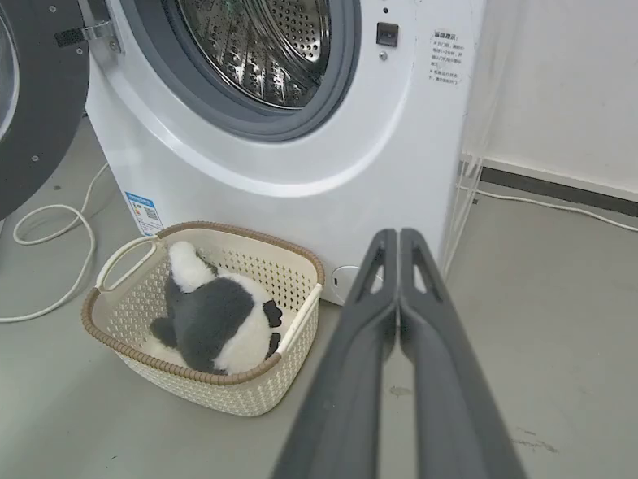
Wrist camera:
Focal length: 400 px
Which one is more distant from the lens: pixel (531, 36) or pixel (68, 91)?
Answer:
Pixel (531, 36)
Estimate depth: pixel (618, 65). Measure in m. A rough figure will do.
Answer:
0.69 m
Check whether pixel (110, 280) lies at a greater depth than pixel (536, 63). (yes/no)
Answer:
No
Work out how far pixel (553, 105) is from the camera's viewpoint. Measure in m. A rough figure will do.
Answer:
0.80 m
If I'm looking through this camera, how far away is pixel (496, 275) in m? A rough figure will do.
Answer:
0.77 m
